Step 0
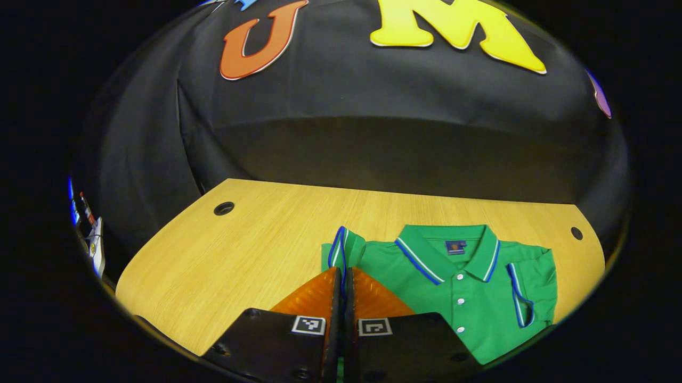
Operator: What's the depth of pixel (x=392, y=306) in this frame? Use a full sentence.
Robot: The estimated depth of pixel (x=392, y=306) from the camera is 67mm.
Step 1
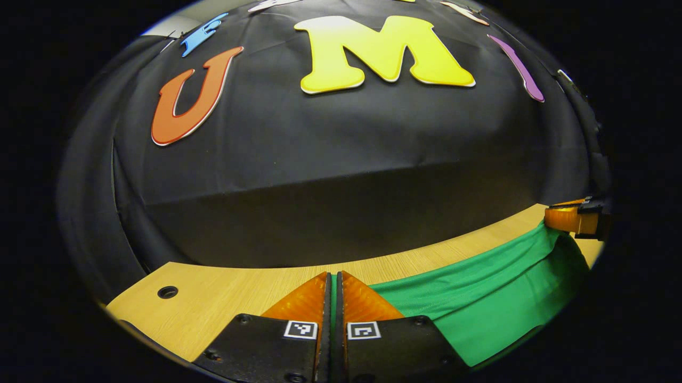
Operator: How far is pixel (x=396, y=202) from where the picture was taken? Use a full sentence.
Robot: Looking through the camera, pixel (x=396, y=202) is about 234mm away.
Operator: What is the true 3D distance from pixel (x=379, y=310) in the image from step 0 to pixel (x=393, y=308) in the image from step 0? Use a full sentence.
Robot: Going straight from pixel (x=379, y=310) in the image from step 0 to pixel (x=393, y=308) in the image from step 0 covers 7mm.
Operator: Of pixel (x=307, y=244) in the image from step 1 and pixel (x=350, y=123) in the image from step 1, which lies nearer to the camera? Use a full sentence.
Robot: Looking at pixel (x=307, y=244) in the image from step 1 and pixel (x=350, y=123) in the image from step 1, the camera sits closer to pixel (x=350, y=123) in the image from step 1.
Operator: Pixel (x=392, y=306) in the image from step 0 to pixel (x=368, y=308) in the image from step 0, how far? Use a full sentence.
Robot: A string stretched from pixel (x=392, y=306) in the image from step 0 to pixel (x=368, y=308) in the image from step 0 would measure 13mm.
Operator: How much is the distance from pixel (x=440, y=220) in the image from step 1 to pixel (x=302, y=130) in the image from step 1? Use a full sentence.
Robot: The estimated distance from pixel (x=302, y=130) in the image from step 1 to pixel (x=440, y=220) in the image from step 1 is 262mm.
